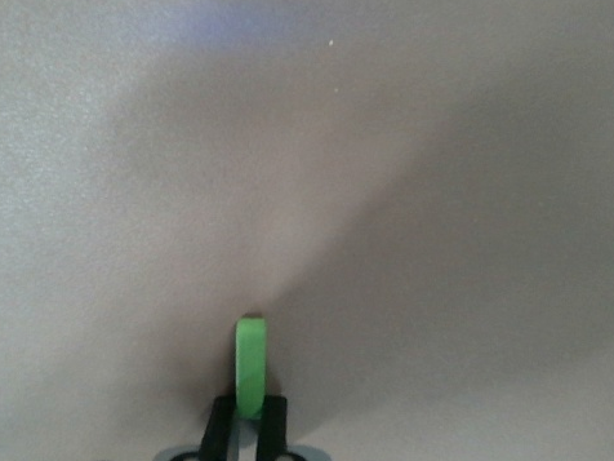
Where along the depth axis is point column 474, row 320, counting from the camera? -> approx. 15.7 cm
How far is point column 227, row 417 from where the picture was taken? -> approx. 14.1 cm
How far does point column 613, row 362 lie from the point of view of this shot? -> approx. 16.6 cm
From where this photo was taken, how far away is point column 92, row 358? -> approx. 14.5 cm
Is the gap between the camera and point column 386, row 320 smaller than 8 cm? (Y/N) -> N
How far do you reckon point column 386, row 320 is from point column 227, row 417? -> approx. 5.5 cm
